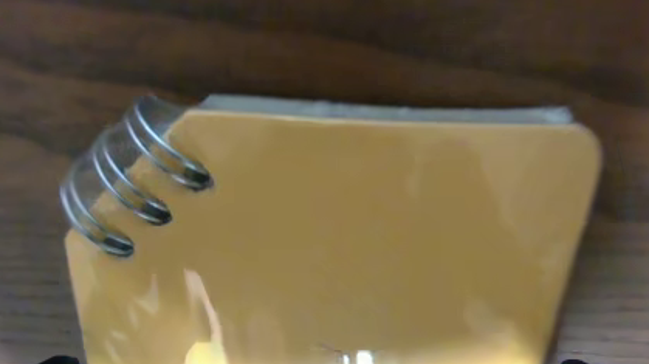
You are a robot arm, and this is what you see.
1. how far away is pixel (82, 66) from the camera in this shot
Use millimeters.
80 millimeters or so.
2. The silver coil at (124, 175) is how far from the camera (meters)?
0.073 meters, roughly.
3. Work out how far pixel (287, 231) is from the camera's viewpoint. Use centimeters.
That's 7.5 centimeters.
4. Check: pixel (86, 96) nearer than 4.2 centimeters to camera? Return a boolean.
False
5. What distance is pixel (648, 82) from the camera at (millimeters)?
Pixel (648, 82) sits about 84 millimeters away.
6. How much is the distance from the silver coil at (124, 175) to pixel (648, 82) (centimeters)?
It's about 8.4 centimeters.
